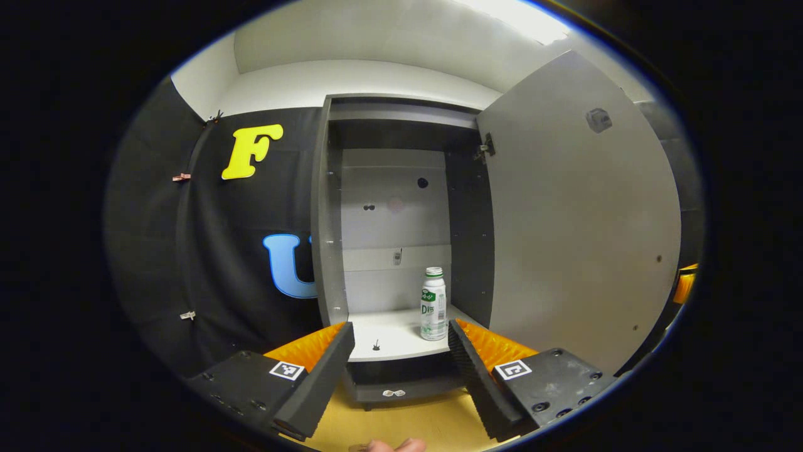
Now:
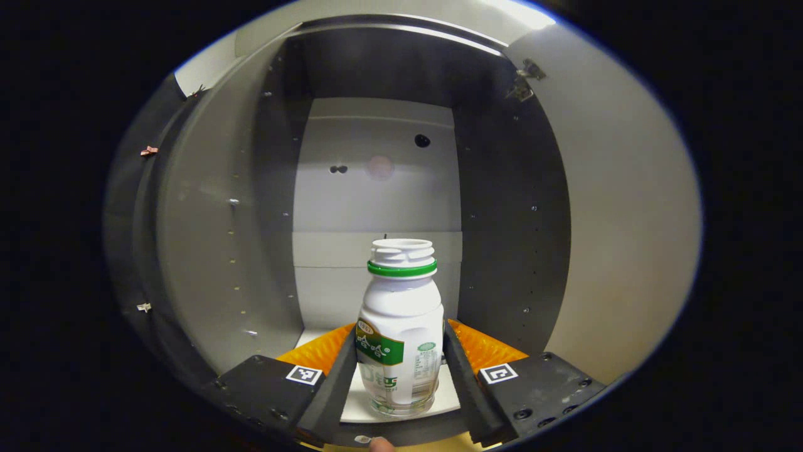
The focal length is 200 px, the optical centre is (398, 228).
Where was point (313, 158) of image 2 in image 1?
[350, 200]
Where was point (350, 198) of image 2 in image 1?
[378, 226]
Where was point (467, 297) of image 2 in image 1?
[455, 287]
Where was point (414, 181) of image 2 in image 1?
[418, 212]
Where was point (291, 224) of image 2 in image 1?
[341, 245]
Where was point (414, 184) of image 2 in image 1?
[418, 214]
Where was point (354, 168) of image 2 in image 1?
[379, 206]
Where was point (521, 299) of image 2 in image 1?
[481, 286]
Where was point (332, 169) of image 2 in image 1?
[365, 208]
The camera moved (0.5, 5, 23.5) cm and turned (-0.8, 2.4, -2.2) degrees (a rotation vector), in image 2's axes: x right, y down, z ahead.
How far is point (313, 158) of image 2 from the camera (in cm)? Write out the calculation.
Match in image 1: (350, 200)
Lens distortion: too large to triangulate
Depth: about 36.4 cm
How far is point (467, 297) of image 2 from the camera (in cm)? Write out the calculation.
Match in image 1: (455, 287)
Lens distortion: too large to triangulate
Depth: about 38.5 cm
